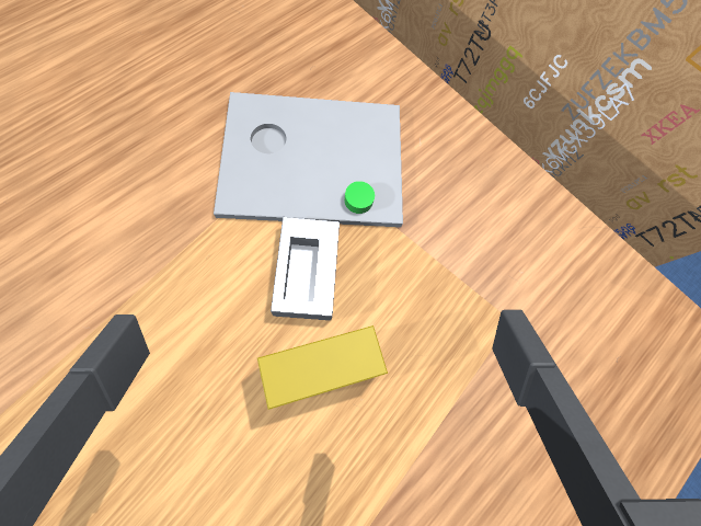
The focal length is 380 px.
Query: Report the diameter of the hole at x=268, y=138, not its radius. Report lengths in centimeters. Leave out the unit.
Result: 3
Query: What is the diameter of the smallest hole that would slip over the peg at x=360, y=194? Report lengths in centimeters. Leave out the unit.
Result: 2
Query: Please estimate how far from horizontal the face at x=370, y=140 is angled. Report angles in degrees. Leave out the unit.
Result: 0
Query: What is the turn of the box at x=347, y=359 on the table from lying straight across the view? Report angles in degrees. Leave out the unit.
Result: 16
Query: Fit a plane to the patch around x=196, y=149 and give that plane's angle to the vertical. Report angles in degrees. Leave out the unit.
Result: 90
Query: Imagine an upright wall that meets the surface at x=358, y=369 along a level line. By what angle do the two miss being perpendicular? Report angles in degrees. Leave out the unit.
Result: 0
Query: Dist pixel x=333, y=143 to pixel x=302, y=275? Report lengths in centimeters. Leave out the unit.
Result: 12
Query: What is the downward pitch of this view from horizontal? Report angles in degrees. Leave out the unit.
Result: 71
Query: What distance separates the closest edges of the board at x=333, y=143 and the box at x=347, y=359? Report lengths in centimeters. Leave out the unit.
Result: 9
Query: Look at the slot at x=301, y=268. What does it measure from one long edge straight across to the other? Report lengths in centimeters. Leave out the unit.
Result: 2
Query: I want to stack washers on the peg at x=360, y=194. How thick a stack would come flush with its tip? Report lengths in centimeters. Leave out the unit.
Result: 1
